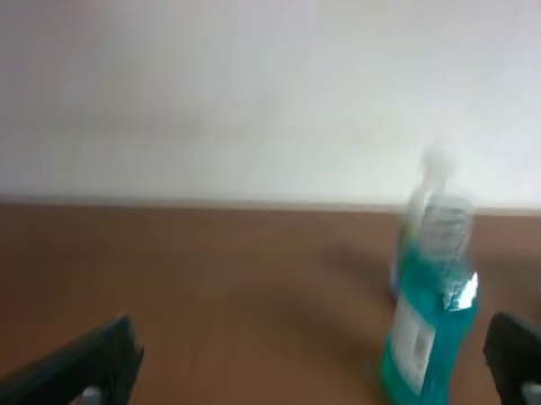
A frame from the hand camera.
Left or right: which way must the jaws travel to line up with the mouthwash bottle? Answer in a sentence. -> I'd say right.
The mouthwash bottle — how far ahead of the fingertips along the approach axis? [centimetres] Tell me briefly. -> 12.2 centimetres.
